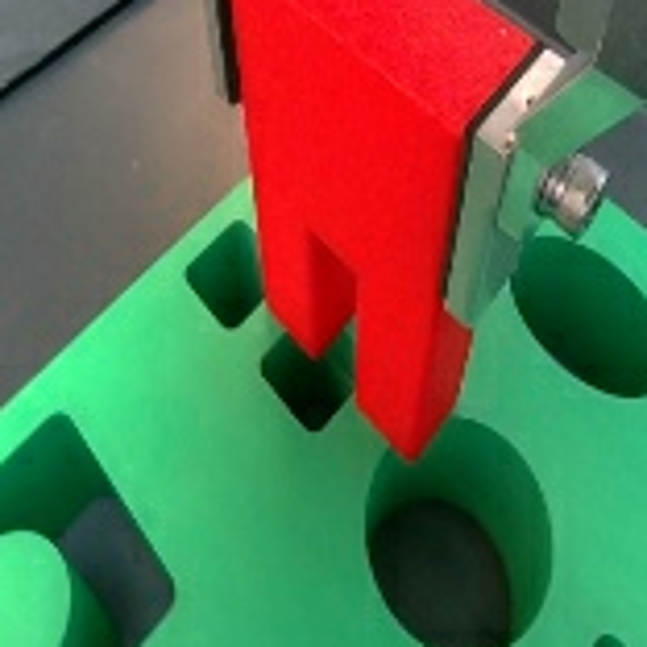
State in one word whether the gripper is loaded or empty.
Loaded
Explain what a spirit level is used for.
A spirit level is used to check whether a surface is perfectly horizontal or vertical.
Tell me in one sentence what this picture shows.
A gripper holds a red two-pronged block above a green board with square and round holes in it.
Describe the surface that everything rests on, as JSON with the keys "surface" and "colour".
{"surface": "flat, smooth surface", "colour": "dark grey"}
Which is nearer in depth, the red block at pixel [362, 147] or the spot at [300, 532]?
The red block at pixel [362, 147].
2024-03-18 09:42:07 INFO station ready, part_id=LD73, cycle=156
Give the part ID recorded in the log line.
The part ID is LD73.
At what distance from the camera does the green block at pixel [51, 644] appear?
0.173m.
